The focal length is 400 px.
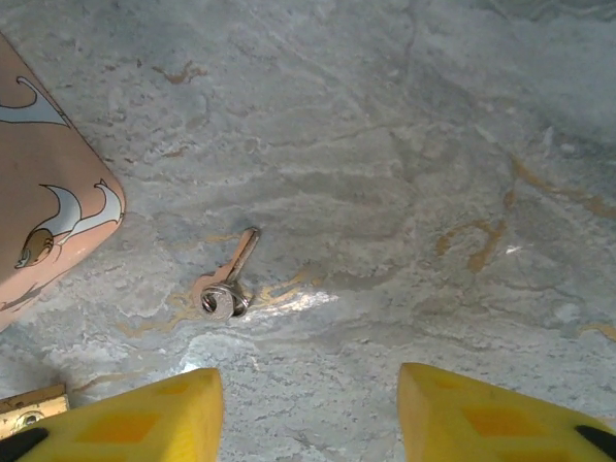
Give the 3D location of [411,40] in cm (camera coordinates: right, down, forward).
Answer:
(2.4, -4.4, 9.3)

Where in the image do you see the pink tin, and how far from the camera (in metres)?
(25,218), 0.093 metres

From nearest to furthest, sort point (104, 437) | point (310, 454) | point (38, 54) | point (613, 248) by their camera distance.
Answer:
point (104, 437)
point (613, 248)
point (38, 54)
point (310, 454)

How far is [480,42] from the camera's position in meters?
0.090

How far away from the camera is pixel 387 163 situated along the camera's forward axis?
0.103 m

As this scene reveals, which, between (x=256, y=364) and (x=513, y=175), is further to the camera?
(x=256, y=364)

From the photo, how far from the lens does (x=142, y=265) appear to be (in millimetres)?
131

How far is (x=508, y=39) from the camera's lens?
0.089 metres

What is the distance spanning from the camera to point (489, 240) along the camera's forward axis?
10.3 centimetres

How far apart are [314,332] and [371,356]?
19 mm

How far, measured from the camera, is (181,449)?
2.61 inches

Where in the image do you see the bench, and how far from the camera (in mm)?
(419, 161), 101 mm

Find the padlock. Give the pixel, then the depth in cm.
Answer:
(19,411), 14.2 cm

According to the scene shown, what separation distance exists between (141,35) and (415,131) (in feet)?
0.253

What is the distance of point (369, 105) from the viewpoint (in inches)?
3.92

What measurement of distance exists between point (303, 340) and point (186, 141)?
0.069 metres

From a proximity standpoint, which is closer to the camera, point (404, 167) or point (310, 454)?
point (404, 167)

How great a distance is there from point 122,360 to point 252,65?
11.3cm

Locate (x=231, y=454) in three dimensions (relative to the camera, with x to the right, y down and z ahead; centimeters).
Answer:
(-2.8, 8.2, 14.7)

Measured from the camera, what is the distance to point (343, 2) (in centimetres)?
9.4

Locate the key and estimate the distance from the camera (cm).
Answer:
[229,284], 12.4 cm
